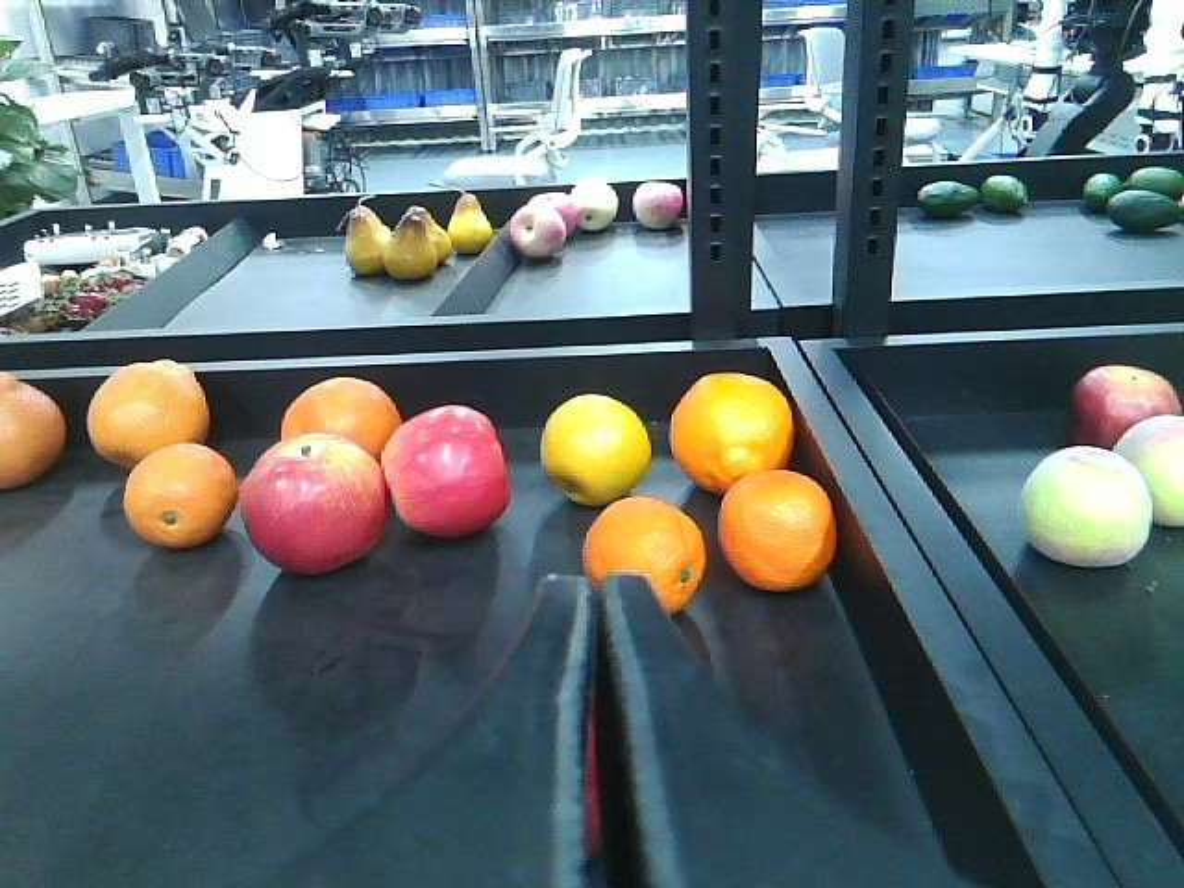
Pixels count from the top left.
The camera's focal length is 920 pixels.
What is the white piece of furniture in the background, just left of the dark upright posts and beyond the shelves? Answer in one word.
Chair
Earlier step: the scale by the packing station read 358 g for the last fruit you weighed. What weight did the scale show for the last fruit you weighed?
358 g
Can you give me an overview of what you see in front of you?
Black display trays hold assorted fruit, with round orange and red ones in the nearest tray and more produce in the trays behind and to the right. Your closed dark gripper points into the nearest tray. Beyond the displays is a bright room with metal shelving, white furniture and some robotic equipment.
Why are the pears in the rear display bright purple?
They aren't purple; they're yellowish-brown.
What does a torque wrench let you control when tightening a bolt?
The amount of torque applied.
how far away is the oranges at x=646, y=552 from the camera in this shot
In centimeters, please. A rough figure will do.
Approximately 53 cm.
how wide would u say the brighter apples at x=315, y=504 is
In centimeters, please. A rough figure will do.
Approximately 9 cm.
